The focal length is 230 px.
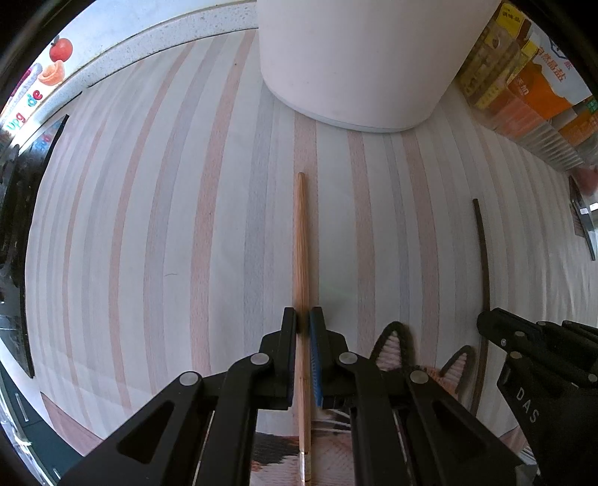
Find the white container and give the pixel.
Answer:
(354,56)

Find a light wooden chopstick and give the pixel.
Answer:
(300, 243)

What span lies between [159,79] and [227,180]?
16.2cm

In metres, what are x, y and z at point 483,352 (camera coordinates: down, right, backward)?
(0.083, 0.150, -0.128)

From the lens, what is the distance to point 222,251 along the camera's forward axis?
0.441 ft

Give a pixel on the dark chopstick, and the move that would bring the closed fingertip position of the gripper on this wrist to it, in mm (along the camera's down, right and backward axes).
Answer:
(484,261), offset (-26, 145, -7)

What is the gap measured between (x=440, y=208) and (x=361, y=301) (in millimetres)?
90

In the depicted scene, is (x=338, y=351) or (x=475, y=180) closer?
(x=338, y=351)

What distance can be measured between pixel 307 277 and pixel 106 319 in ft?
0.51

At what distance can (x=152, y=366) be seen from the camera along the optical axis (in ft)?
0.40

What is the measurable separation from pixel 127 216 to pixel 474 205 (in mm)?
270

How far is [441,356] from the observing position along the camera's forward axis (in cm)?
12.8

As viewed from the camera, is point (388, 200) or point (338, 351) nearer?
point (338, 351)

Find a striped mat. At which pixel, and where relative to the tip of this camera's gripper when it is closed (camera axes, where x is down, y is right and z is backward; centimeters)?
[149,224], offset (-5.3, -10.3, -0.5)

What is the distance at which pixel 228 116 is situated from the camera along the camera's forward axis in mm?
148

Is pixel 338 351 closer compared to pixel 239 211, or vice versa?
pixel 338 351

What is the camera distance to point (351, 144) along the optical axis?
147mm

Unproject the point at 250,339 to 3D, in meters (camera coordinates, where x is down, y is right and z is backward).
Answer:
(0.053, -0.029, -0.127)

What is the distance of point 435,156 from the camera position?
0.486ft

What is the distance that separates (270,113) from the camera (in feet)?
0.49

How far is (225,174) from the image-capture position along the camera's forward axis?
0.464ft
